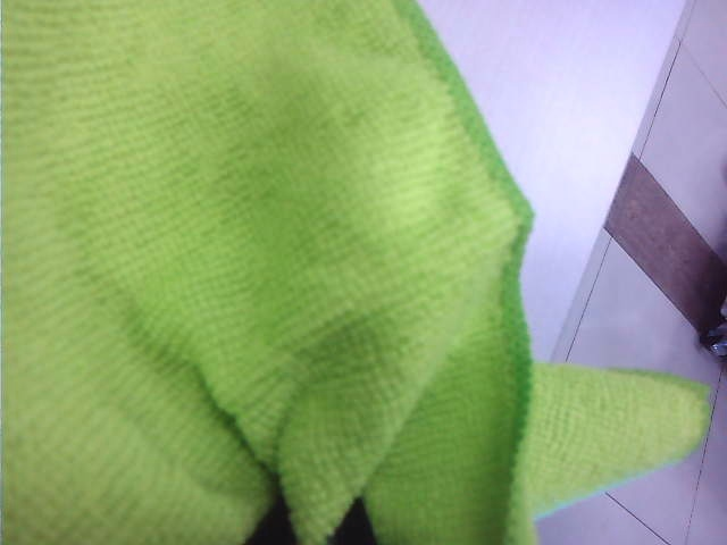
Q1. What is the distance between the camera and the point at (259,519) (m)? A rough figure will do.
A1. Roughly 0.08 m.

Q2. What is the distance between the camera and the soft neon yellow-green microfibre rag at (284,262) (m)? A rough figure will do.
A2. Roughly 0.08 m.

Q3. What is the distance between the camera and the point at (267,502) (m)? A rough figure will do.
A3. Roughly 0.09 m.

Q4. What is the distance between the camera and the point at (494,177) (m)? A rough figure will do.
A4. Roughly 0.09 m.

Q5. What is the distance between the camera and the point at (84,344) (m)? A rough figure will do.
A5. Roughly 0.08 m.

